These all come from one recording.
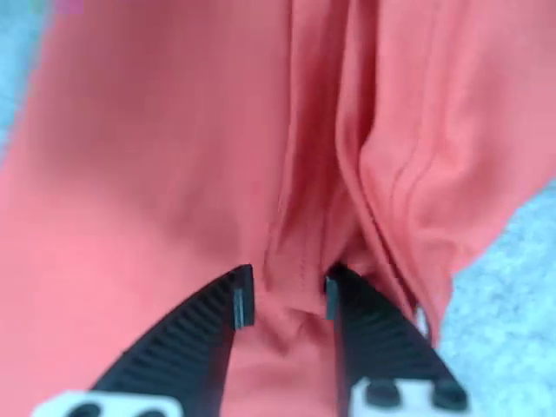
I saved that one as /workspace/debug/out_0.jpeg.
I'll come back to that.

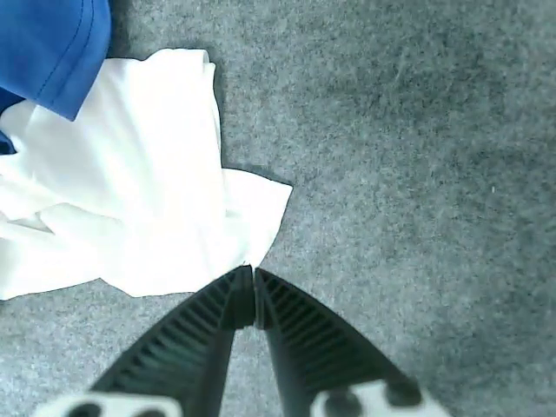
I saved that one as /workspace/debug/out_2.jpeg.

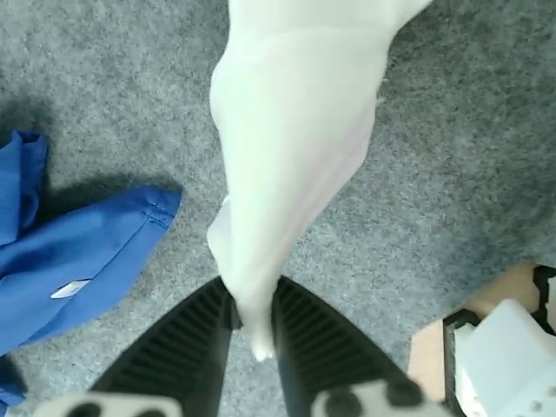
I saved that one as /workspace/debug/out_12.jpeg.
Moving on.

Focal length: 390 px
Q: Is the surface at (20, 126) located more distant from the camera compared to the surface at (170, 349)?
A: yes
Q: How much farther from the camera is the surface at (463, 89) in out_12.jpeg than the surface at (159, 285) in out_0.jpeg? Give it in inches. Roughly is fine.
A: 2 inches
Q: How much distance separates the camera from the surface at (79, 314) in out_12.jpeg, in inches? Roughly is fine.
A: about 9 inches
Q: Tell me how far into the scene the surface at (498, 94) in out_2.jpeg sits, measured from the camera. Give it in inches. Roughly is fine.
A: about 8 inches
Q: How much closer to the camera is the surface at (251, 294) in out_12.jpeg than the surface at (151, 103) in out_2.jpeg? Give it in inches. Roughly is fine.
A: 3 inches
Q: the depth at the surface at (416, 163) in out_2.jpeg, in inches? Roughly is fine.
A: about 9 inches
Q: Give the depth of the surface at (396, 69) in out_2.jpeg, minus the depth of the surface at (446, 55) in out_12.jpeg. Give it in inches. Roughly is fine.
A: 1 inch
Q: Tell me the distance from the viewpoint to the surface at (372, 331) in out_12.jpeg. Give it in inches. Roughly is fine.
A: about 9 inches
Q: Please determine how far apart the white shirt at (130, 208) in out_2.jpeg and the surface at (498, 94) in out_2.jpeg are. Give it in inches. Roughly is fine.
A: about 8 inches
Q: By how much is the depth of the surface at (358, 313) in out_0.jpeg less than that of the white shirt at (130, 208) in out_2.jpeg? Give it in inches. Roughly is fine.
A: 4 inches
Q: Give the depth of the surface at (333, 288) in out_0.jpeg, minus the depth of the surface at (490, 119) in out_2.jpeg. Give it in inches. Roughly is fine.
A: -4 inches
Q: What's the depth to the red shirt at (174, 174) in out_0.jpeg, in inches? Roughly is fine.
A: about 5 inches
